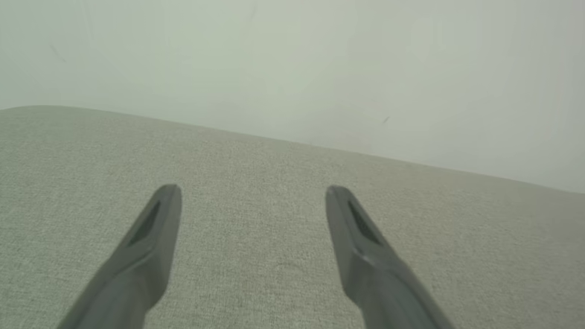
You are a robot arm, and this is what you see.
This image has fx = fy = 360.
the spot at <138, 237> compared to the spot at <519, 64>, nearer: The spot at <138, 237>.
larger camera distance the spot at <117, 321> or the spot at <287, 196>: The spot at <287, 196>.
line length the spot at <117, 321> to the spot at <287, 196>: 10.9 inches.
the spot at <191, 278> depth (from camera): 9.0 inches.
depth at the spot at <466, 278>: 11.7 inches.
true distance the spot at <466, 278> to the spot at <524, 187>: 11.3 inches.
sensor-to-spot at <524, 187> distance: 20.5 inches.
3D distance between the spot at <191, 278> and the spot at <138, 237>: 6.3 inches.
